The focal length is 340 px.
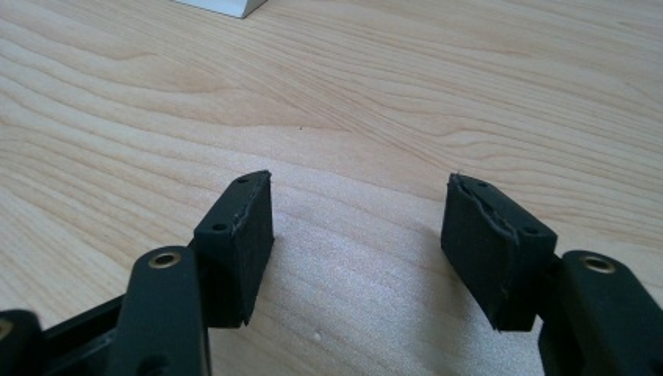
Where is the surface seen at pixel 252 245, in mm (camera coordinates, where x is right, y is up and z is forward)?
(-18, -13, 77)

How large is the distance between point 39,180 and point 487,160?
0.538 ft

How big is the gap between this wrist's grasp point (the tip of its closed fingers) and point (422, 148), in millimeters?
41

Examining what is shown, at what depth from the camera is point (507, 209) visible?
0.074m

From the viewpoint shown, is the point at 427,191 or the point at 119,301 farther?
the point at 427,191

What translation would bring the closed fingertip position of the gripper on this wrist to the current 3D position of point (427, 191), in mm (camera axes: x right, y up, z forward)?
(25, 5, 8)

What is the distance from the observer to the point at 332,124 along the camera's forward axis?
0.140m

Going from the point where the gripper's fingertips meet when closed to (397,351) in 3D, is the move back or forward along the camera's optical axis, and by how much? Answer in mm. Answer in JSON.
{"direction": "back", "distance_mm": 23}

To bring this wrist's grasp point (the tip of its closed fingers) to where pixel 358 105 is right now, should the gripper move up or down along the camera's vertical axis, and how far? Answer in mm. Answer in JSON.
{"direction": "up", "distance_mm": 42}

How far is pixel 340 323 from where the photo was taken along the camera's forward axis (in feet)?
0.308

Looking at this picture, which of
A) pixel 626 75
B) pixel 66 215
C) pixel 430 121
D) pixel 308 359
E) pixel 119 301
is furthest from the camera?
pixel 626 75

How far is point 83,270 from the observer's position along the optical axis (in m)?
0.101

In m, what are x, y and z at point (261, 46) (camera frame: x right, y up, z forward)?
(-0.035, 0.072, 0.173)

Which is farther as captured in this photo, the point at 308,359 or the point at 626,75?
the point at 626,75

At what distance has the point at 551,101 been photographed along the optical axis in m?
0.151

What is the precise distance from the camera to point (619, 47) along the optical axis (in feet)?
0.582

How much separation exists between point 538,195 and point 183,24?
19.0cm

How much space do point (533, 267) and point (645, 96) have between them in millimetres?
147

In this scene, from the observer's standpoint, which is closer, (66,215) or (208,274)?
(208,274)

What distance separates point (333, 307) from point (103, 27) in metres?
0.191

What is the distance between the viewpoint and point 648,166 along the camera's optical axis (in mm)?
129

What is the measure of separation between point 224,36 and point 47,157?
0.098 m

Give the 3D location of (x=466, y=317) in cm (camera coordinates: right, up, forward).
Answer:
(3.8, -3.6, 9.5)

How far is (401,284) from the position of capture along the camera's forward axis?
10.1cm

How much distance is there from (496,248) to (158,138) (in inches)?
4.90

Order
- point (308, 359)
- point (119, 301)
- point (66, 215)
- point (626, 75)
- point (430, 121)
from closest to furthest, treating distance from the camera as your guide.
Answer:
point (119, 301), point (308, 359), point (66, 215), point (430, 121), point (626, 75)

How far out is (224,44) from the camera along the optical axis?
0.567 ft
